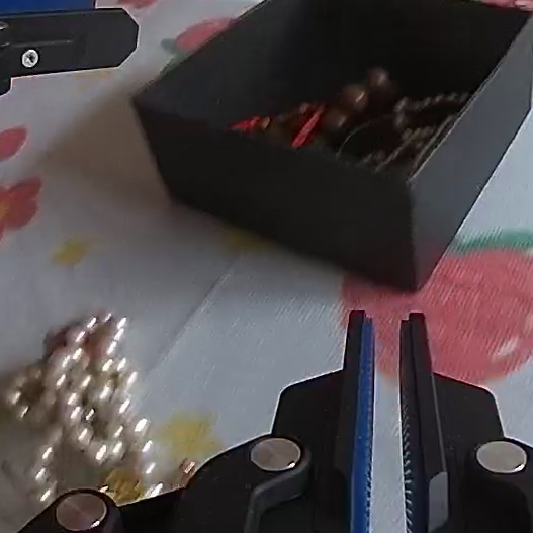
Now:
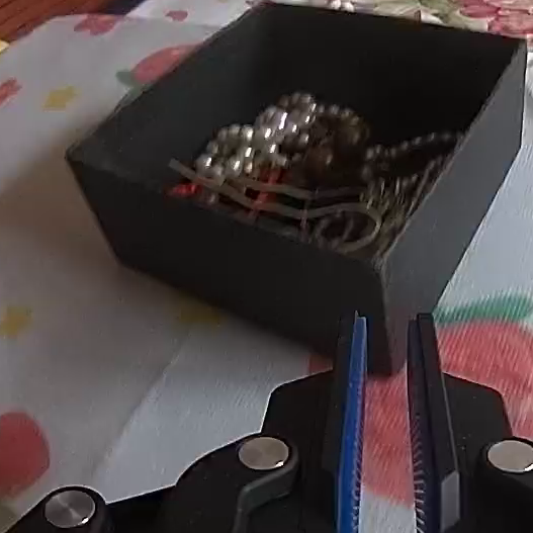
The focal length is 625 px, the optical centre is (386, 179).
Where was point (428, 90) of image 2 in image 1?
[449, 56]
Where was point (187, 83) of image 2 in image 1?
[237, 44]
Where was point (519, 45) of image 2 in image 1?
[529, 16]
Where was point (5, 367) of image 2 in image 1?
[63, 290]
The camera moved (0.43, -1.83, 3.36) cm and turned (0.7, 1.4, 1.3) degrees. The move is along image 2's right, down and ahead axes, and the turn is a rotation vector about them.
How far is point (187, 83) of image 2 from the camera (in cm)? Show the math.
In image 1: (237, 44)
Lens distortion: too large to triangulate
Depth ≈ 24.8 cm
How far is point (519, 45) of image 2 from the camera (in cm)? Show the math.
In image 1: (529, 16)
Lens distortion: too large to triangulate
Depth ≈ 23.3 cm
